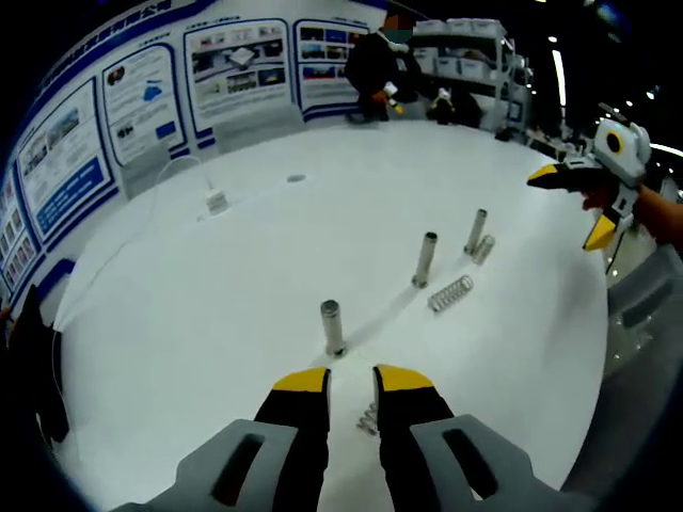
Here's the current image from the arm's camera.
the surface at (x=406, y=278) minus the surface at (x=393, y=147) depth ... -396 mm.
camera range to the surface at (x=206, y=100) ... 1244 mm.
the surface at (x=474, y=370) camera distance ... 145 mm.
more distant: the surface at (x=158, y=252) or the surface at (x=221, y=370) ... The surface at (x=158, y=252).
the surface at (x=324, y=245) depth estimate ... 269 mm.
